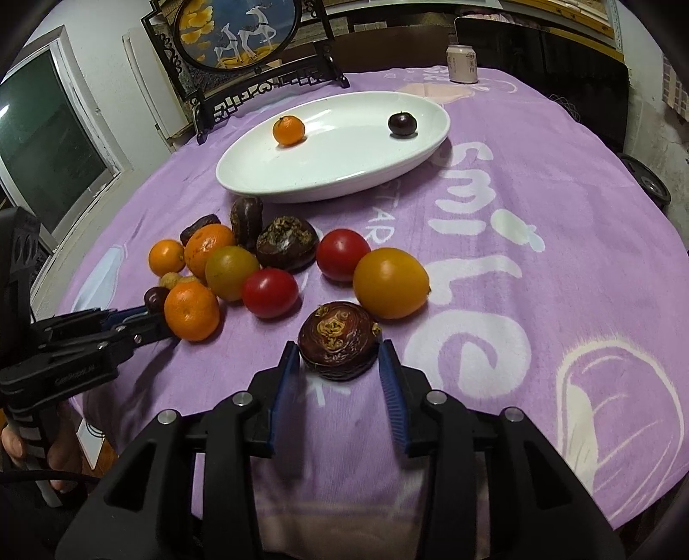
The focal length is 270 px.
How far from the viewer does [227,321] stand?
165 millimetres

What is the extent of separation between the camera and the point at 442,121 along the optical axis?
0.213 metres

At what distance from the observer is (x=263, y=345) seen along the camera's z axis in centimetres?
14.8

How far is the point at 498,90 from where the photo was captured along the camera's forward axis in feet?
1.090

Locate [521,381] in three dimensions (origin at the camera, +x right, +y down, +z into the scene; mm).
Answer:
(85, 47, 97)

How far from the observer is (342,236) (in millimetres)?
149

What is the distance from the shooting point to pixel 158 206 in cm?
32.9

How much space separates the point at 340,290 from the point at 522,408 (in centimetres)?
11.9

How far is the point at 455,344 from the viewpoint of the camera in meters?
0.121

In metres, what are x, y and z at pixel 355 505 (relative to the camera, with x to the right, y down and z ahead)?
(0.006, 0.093, 0.080)

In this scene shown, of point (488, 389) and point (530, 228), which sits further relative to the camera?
point (530, 228)

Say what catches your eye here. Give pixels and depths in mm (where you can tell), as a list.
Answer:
- can (462, 63)
- yellow tomato (389, 282): 118 mm
- dark brown water chestnut (338, 344)
- black stand (237, 38)

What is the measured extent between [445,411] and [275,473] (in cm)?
8.3

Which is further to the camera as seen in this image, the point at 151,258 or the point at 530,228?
the point at 151,258

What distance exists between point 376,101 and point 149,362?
1.288 feet

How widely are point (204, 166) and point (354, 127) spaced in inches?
9.91

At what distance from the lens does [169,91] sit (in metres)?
1.019

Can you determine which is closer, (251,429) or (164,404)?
(251,429)
